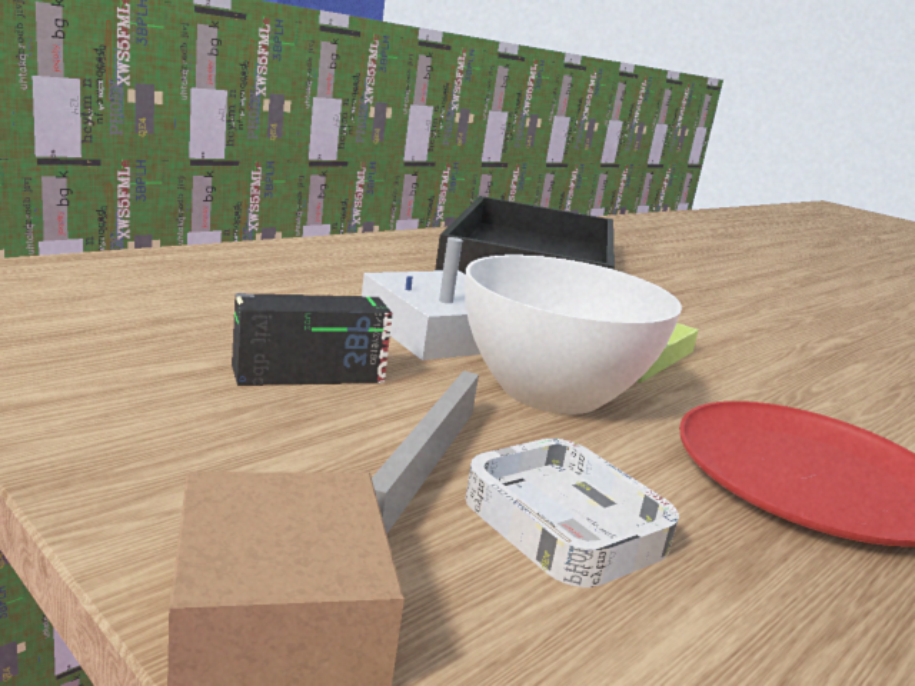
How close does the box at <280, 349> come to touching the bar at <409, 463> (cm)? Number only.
5
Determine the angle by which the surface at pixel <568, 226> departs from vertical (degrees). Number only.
0
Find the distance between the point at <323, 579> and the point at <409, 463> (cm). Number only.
10
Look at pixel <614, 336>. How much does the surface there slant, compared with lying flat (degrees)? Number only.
85
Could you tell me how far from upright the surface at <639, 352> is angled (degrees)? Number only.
14
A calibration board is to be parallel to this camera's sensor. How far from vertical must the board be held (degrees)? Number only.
20
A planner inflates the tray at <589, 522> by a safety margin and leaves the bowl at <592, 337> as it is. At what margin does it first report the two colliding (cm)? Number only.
5
